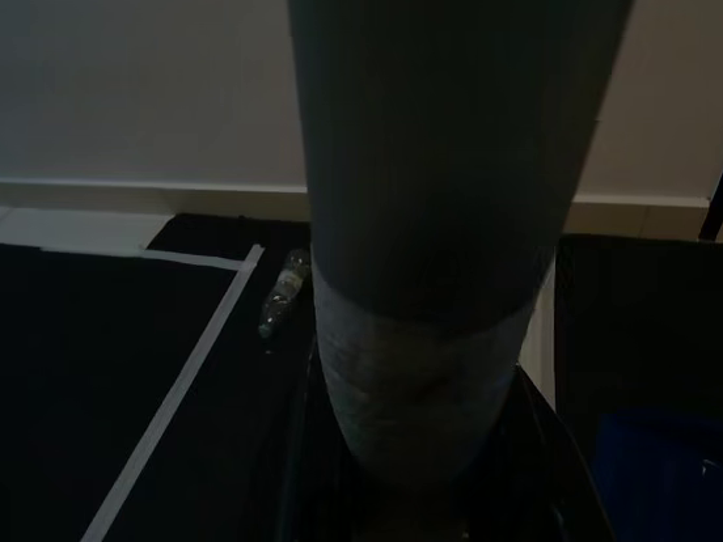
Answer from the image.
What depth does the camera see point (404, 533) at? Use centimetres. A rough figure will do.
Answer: About 7cm
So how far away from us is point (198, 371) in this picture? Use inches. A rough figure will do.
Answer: About 35in
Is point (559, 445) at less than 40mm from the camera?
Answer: No
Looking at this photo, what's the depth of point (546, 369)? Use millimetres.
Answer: About 798mm
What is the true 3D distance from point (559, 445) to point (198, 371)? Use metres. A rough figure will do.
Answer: About 0.88m
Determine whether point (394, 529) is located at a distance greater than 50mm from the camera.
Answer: Yes
